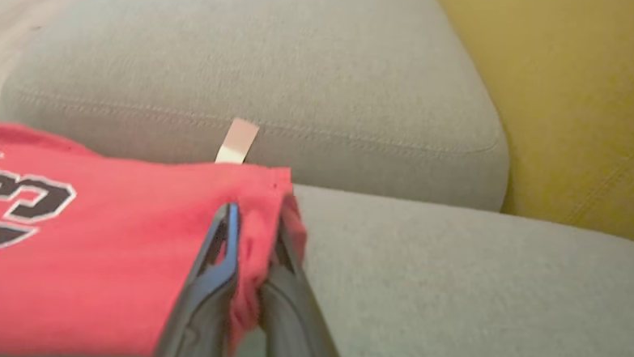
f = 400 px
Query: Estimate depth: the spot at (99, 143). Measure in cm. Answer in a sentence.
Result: The spot at (99, 143) has a depth from the camera of 37 cm.
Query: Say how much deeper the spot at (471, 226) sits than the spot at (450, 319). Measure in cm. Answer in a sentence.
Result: The depth of the spot at (471, 226) minus the depth of the spot at (450, 319) comes out to 7 cm.
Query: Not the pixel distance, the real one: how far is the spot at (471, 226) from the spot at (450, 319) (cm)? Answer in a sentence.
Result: Going straight from the spot at (471, 226) to the spot at (450, 319) covers 9 cm.
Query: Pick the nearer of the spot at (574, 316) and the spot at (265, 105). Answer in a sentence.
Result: The spot at (574, 316) and the spot at (265, 105) differ in depth, and the closer of them is the spot at (574, 316).
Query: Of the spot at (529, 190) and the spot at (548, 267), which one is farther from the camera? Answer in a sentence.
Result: As for the spot at (548, 267) and the spot at (529, 190), the farther away is the spot at (529, 190).
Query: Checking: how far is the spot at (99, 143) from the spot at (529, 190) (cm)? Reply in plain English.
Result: Straight-line distance, the spot at (99, 143) to the spot at (529, 190): 45 cm.
